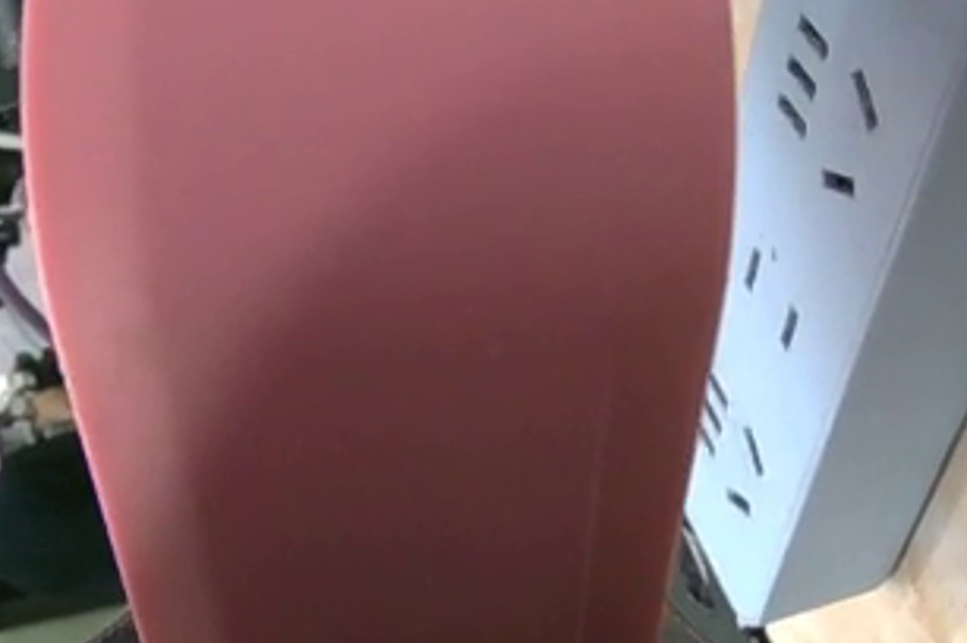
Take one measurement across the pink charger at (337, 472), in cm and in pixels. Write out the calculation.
Actual span ≈ 2.8 cm
Edges: (98, 480), (687, 462)
Span in pixels = √((687 - 98)² + (480 - 462)²) = 589 px
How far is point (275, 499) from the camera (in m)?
0.064
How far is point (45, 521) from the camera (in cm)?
295.0
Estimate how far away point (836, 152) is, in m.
0.178
